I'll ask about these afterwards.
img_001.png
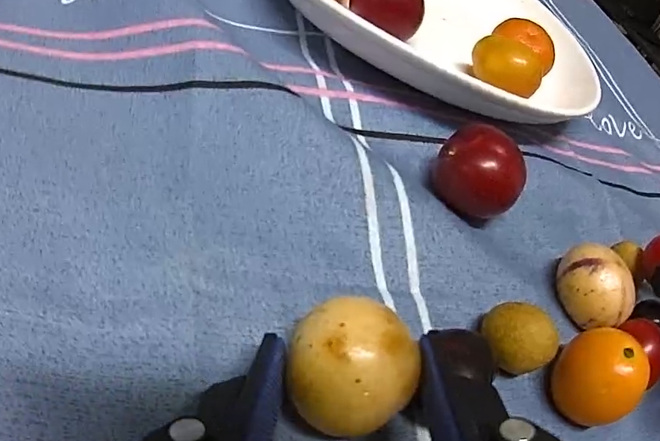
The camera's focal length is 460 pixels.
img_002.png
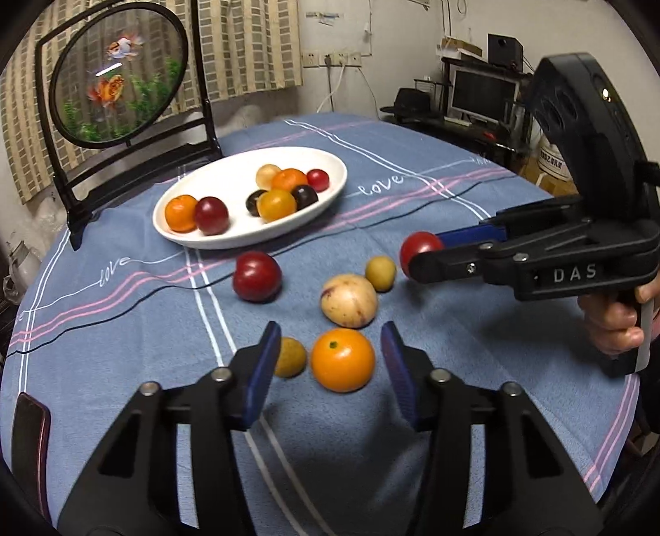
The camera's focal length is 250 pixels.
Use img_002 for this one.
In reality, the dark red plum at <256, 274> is 4 centimeters wide.
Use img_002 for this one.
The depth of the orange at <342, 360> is 12 centimeters.
